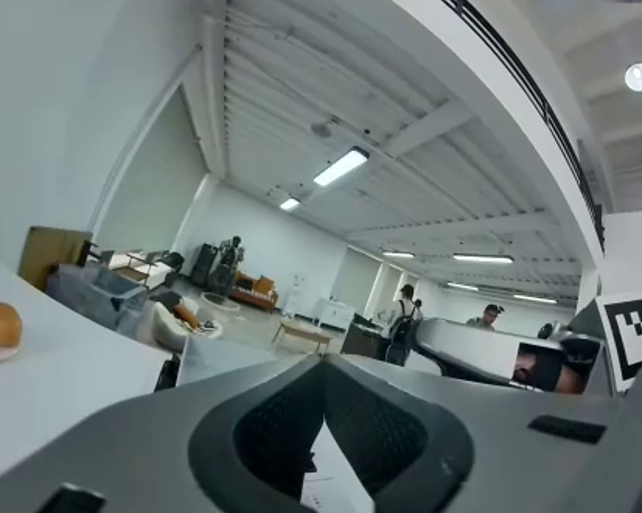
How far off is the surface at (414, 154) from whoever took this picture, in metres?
2.34 m.
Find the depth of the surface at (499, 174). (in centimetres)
200 cm.
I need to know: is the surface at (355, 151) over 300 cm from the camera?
No.
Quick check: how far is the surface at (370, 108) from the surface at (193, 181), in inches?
148 in.
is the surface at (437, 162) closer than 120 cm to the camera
No.
